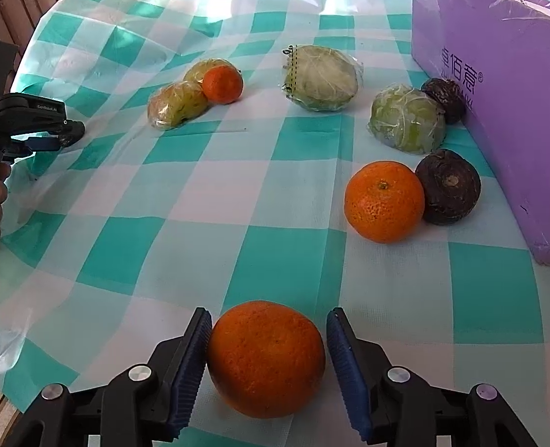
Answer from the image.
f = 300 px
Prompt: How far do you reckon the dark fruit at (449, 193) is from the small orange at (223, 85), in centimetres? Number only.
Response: 21.1

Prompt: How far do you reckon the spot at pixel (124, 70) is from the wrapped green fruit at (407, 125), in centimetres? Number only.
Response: 41.9

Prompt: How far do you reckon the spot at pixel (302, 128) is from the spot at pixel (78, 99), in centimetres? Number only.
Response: 34.7

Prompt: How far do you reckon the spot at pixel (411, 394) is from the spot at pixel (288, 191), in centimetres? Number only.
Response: 14.3

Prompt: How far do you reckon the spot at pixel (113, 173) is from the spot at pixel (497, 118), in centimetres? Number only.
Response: 30.1

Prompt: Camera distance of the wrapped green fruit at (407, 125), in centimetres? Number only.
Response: 18.3

